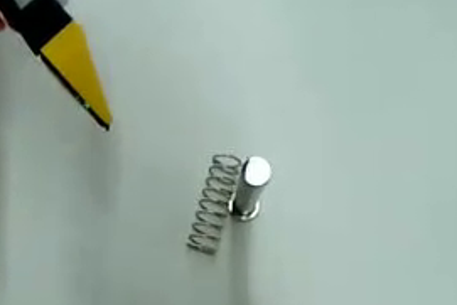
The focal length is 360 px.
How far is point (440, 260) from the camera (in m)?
0.19
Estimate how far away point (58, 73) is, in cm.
13.4
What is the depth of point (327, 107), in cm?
21.9
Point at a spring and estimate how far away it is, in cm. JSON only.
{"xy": [211, 213], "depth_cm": 18.7}
